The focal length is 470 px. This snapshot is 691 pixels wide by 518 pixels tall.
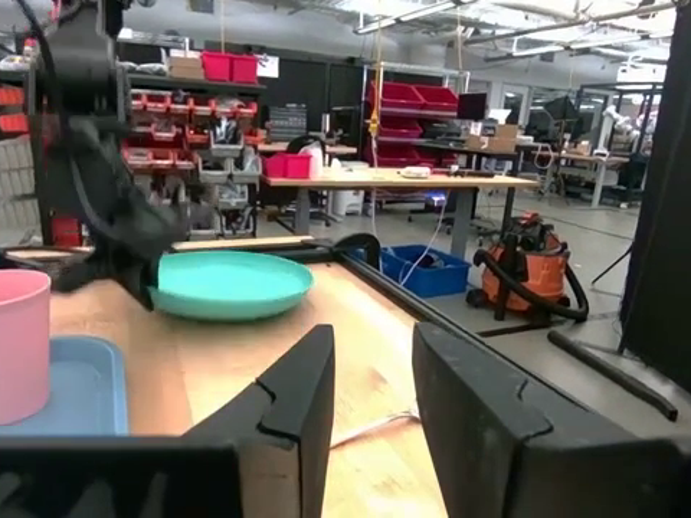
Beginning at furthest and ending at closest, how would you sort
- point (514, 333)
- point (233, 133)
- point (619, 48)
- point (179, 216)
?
point (619, 48) > point (514, 333) > point (233, 133) > point (179, 216)

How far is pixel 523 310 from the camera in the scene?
253.1 cm

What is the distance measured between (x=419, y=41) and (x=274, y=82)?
6.894 feet

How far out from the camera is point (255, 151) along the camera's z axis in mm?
2227

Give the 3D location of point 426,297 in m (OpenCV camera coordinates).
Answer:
(0.467, 0.221, 2.723)

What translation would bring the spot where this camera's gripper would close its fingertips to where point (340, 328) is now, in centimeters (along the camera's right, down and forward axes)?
(-1.3, 6.6, 45.8)

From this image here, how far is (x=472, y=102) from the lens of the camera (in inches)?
142.81

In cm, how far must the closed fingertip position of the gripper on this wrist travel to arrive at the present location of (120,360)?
37.6

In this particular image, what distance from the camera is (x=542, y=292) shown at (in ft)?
8.107

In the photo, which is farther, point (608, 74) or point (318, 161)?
point (608, 74)

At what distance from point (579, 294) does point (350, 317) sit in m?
2.374

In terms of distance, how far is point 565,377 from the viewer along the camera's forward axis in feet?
6.647

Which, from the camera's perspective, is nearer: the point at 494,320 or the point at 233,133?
the point at 233,133

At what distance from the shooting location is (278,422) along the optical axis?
61mm

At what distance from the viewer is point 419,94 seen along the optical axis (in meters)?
3.645

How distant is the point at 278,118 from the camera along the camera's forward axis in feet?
11.508

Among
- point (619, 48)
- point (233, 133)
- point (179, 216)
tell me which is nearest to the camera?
point (179, 216)

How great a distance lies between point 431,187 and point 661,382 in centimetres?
136.6

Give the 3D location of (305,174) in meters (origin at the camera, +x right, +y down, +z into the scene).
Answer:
(-0.198, -0.415, 2.293)

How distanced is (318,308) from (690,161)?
1816 millimetres

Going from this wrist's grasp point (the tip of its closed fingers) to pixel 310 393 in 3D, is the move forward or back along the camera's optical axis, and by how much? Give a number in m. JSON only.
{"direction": "back", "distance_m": 0.040}

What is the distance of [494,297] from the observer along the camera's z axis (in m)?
2.585

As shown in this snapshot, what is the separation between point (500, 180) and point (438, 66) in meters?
2.745

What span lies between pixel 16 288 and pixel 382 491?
349mm

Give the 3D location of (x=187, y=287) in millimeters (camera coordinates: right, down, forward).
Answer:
(-218, 39, 633)

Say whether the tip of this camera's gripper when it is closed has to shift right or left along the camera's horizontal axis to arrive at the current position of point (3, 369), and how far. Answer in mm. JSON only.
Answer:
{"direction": "left", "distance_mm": 267}
